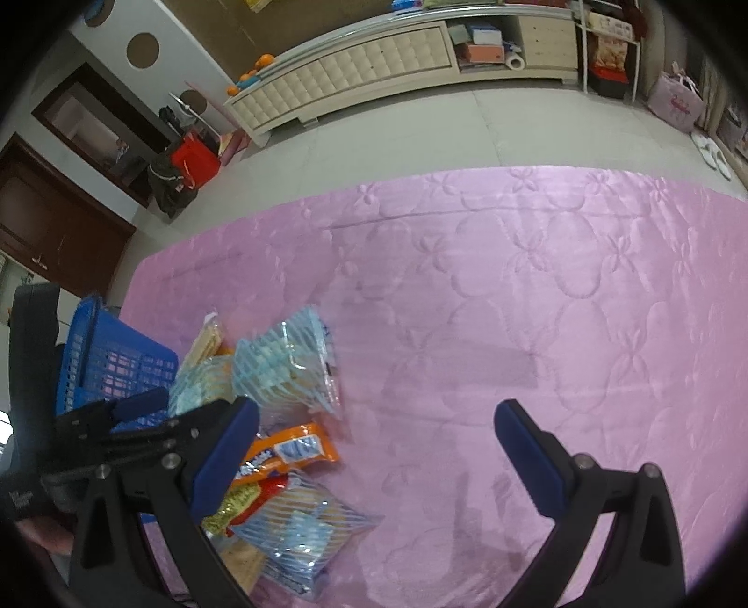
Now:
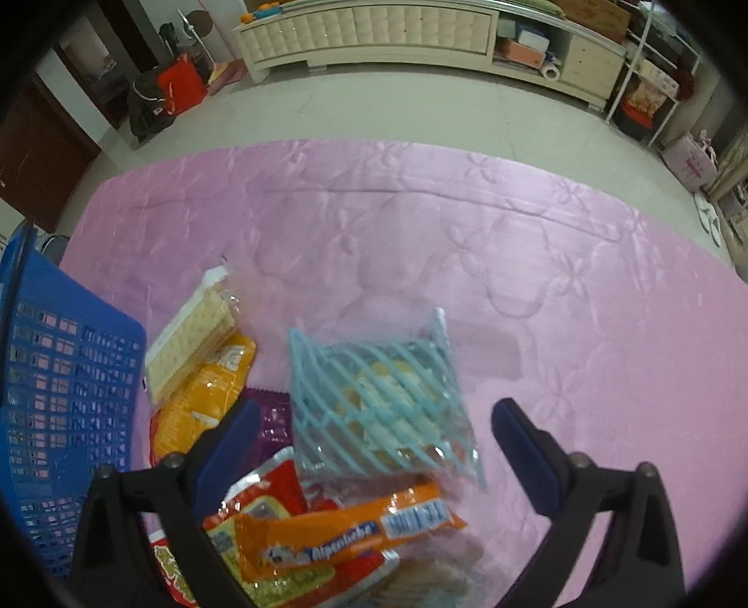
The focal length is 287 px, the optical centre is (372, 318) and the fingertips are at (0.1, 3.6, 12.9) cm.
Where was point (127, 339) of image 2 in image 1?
[165, 361]
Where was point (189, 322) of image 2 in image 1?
[198, 343]
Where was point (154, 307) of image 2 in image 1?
[181, 339]
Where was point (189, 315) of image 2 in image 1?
[197, 340]
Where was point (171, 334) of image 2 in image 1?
[189, 353]
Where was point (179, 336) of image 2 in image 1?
[193, 352]
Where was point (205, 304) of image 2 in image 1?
[205, 331]
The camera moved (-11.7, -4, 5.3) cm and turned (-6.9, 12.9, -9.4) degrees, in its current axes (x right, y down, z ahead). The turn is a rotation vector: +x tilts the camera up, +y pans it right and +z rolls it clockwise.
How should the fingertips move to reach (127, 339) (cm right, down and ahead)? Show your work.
Same point in image 1: (165, 361)
Lens distortion: too large to triangulate
Depth ≈ 16.2 cm
Right of the camera ≈ -19.2 cm
Down from the camera ≈ 1.6 cm
Offset = (right, down, depth) − fingertips = (-19.2, 1.6, 16.2) − (0.1, 3.6, 12.9) = (-19.3, -2.0, 3.3) cm
Between the fingers? no
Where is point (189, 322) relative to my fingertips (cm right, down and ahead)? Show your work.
Same point in image 1: (198, 343)
Lens distortion: too large to triangulate
Depth ≈ 15.8 cm
Right of the camera ≈ -11.9 cm
Down from the camera ≈ 0.3 cm
Offset = (right, down, depth) − fingertips = (-11.9, 0.3, 15.8) − (0.1, 3.6, 12.9) = (-12.0, -3.3, 2.9) cm
Between the fingers? no
